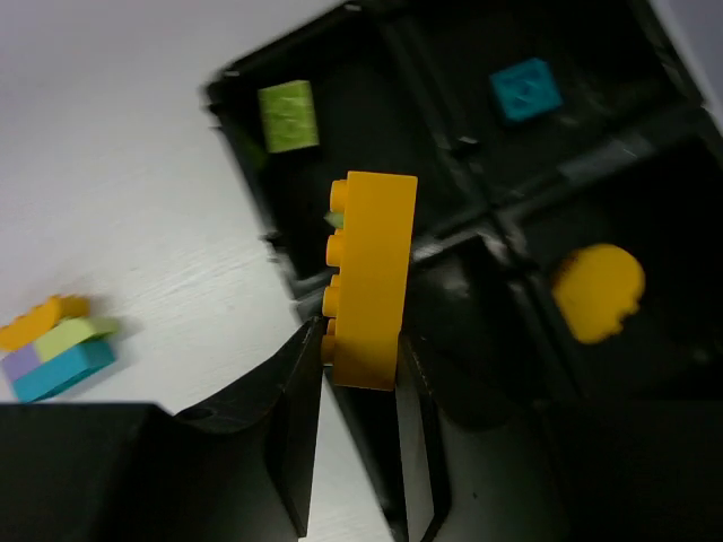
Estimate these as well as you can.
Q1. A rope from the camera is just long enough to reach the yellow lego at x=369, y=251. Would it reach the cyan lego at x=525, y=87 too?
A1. no

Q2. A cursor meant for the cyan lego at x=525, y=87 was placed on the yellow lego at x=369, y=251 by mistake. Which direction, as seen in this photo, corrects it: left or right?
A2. right

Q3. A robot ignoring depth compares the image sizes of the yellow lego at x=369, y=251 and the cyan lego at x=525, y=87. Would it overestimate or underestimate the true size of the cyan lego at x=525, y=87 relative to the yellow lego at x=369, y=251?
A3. underestimate

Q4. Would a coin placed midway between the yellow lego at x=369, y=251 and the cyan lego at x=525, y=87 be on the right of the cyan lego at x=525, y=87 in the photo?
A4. no

